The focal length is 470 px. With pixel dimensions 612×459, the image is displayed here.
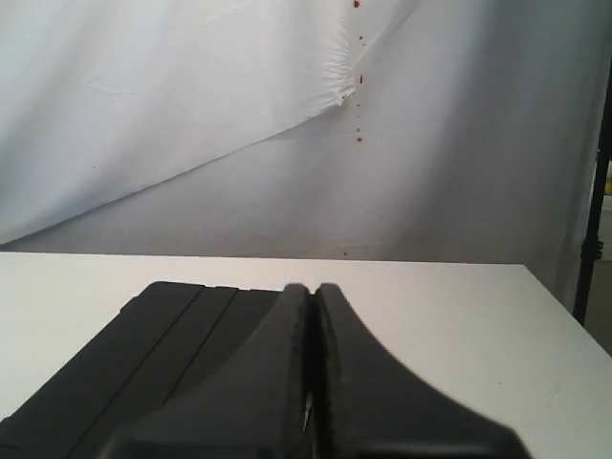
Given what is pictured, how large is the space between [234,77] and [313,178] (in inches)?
10.05

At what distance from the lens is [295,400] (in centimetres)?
6.6

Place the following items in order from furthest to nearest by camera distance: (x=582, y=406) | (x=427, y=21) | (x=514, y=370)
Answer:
(x=427, y=21), (x=514, y=370), (x=582, y=406)

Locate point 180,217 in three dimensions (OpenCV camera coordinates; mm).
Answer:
(-267, 14, 1008)

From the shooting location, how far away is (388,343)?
0.521 meters

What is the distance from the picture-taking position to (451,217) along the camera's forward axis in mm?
1020

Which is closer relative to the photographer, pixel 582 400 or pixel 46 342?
pixel 582 400

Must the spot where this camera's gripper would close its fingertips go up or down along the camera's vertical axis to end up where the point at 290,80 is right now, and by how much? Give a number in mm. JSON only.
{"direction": "up", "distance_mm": 289}

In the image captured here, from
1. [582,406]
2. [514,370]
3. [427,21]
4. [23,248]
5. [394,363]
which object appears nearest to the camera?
[394,363]

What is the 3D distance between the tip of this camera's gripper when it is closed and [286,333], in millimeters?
33

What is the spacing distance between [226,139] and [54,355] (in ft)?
1.857

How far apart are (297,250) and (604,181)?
0.632 metres

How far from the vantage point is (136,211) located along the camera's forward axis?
1001mm

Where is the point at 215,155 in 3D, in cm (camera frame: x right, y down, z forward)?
(-18.4, -11.5, 97.0)

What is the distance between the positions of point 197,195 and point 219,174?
0.217 ft

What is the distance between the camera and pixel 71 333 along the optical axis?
1.715 ft

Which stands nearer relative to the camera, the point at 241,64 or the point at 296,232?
the point at 241,64

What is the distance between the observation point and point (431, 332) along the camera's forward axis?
1.789 ft

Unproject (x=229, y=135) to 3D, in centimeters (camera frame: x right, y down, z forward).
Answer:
(-15.3, -15.4, 95.8)

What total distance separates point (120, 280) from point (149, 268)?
0.047 m

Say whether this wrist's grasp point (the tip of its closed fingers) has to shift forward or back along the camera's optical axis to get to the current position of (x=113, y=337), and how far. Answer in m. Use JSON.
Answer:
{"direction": "forward", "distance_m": 0.301}

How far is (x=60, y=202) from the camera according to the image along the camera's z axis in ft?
3.230

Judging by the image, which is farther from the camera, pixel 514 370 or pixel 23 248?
pixel 23 248

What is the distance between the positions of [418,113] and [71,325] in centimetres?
72.8

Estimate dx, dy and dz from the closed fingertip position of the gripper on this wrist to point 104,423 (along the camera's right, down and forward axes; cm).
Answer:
(-13.7, 11.0, 20.1)

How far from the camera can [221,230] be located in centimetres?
102.0

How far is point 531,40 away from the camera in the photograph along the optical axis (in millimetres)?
921
